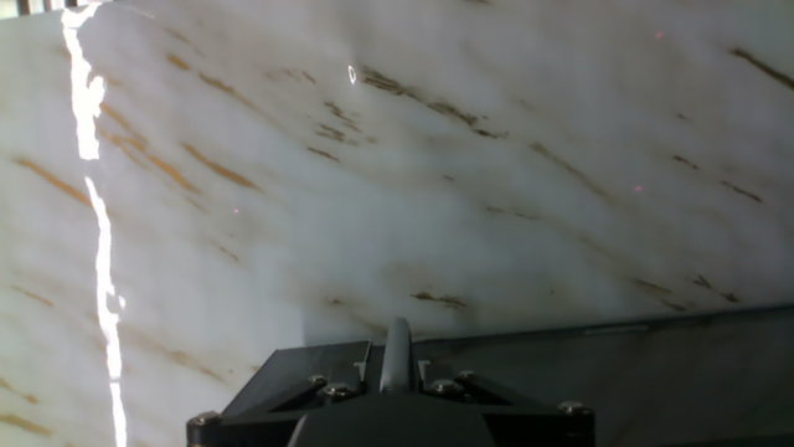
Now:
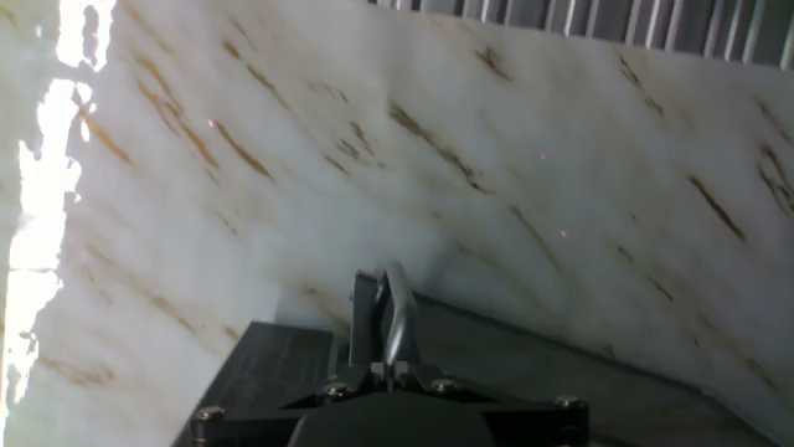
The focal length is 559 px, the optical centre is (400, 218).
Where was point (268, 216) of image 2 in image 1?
[265, 231]
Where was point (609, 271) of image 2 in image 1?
[672, 187]
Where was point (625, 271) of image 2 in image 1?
[692, 182]
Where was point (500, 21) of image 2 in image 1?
out of view
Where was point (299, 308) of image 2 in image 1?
[328, 324]
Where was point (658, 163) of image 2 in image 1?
[692, 45]
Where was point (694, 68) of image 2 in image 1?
out of view
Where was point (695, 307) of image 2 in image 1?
[791, 202]
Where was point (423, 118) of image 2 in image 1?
[404, 75]
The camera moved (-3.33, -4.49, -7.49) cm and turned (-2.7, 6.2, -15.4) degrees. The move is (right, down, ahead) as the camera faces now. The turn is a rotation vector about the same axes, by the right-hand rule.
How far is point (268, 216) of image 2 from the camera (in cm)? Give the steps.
In image 1: (265, 231)
Lens distortion: small
Corrected for the turn = (265, 231) rotated by (2.7, -6.2, 15.4) degrees = (205, 159)
Parallax in x = 205 - 268 = -63 px
Pixels from centre = 205 - 400 = -195 px
Depth = (focal length * move right - pixels from centre * move ahead) / parallax = (559 * (-3.33) - (-195) * (-7.49)) / (-63) = (-1861.47 - 1460.55) / (-63) = -3322.02 / (-63) = 52.7 cm
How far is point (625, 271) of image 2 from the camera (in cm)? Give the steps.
In image 1: (692, 182)
Lens distortion: small
Corrected for the turn = (692, 182) rotated by (2.7, -6.2, 15.4) degrees = (622, 226)
Parallax in y = 226 - 271 = -45 px
Pixels from centre = 226 - 218 = 8 px
Depth = (focal length * move down - pixels from centre * move ahead) / parallax = (559 * (-4.49) - 8 * (-7.49)) / (-45) = (-2509.91 - (-59.92)) / (-45) = -2449.99 / (-45) = 54.4 cm
